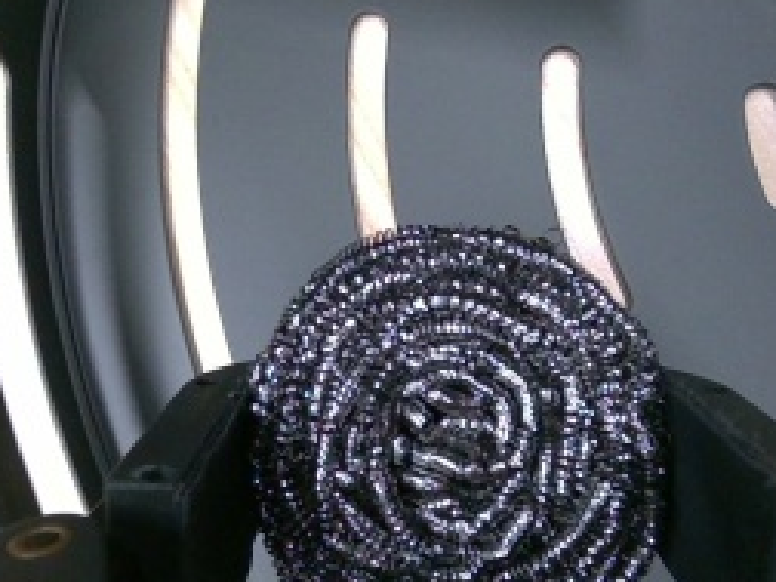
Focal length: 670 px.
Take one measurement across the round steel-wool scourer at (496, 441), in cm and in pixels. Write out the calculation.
Physical size ≈ 4.7 cm
Endpoints: (257, 441), (663, 441)
Size in the image = 663 − 257 = 406 px
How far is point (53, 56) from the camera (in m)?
0.145
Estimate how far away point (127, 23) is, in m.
0.146
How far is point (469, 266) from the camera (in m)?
0.075
